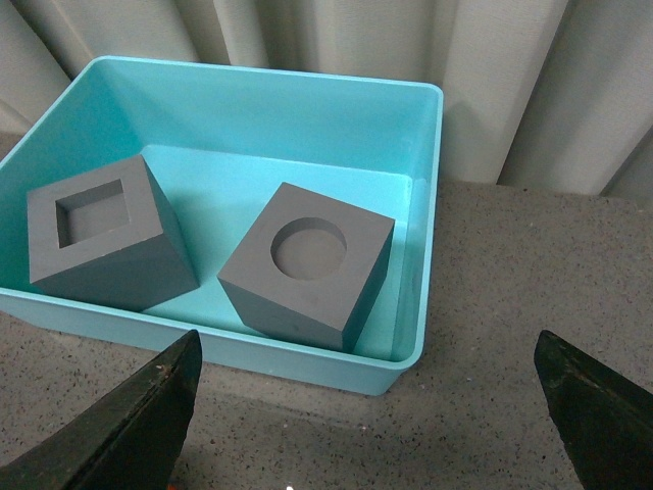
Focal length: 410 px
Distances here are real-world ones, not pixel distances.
how far between the spot at (379, 229) and the spot at (159, 203)
17.2 centimeters
whether the spot at (379, 229) is farther from the viewer than the spot at (532, 211)
Write 1 for yes and 0 for no.
0
What's the camera depth reading for the spot at (624, 226)?
36.5 centimeters
Work out how far the spot at (462, 342) is from the camera's viewpoint.
31.1 centimeters
What is the Euclidean distance between the spot at (532, 211) and the spot at (382, 116)?
16.6 centimeters
